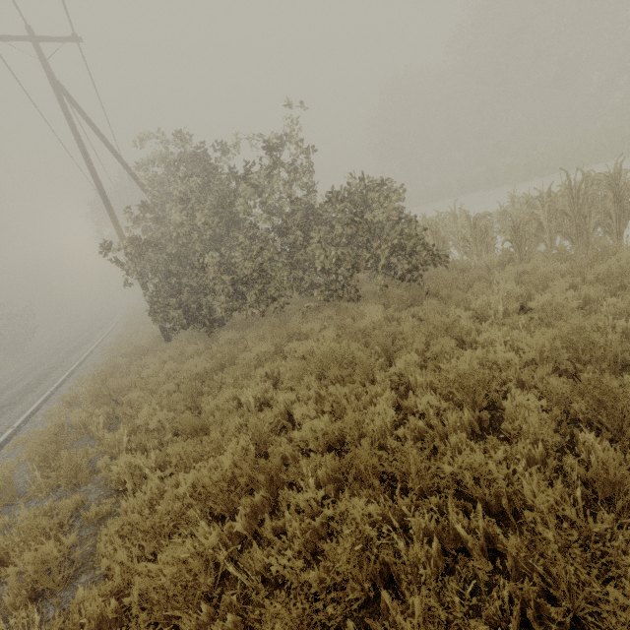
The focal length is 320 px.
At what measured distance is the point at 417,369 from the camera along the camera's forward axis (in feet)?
16.9

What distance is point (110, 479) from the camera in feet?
17.9

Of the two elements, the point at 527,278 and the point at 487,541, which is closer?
the point at 487,541

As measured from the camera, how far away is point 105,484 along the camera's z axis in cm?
534

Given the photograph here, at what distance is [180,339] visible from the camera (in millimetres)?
12797

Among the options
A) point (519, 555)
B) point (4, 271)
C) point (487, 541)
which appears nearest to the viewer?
point (519, 555)

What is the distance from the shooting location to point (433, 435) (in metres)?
3.76

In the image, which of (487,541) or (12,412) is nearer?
(487,541)

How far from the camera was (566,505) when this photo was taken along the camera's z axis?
7.32ft

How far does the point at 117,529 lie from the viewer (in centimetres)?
378

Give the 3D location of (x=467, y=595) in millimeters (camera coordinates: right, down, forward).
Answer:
(1099, 2023, 2275)

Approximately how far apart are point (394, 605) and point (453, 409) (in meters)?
2.23

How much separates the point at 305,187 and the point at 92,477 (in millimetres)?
8273

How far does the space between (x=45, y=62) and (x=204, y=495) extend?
1588 centimetres

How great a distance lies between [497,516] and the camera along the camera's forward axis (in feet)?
9.30

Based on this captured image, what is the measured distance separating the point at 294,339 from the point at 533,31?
29.6m

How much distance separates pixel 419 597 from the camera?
6.77ft

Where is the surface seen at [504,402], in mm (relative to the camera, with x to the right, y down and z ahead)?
(2125, 977, 3533)

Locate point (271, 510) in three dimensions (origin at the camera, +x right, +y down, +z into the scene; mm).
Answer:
(-525, 2343, 3777)

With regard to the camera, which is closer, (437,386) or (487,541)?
(487,541)

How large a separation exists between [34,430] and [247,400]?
7.10 meters

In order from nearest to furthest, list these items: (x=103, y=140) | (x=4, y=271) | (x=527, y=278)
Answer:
(x=527, y=278) → (x=103, y=140) → (x=4, y=271)
